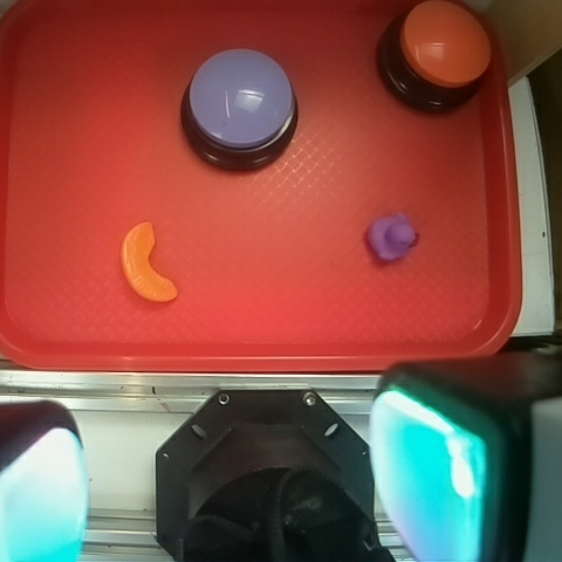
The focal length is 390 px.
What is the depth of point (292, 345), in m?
0.292
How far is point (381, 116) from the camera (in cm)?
30.5
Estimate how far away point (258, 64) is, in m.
0.275
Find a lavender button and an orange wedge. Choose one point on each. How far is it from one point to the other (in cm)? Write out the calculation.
Lavender button: at (241, 98), depth ≈ 27.5 cm
Orange wedge: at (150, 286), depth ≈ 28.3 cm
Offset in the image plane ≈ 15.1 cm
Depth offset = 28.3 - 27.5 = 0.8 cm
Total distance = √(offset in the image plane² + depth offset²) = √(15.1² + 0.8²) = 15.1 cm
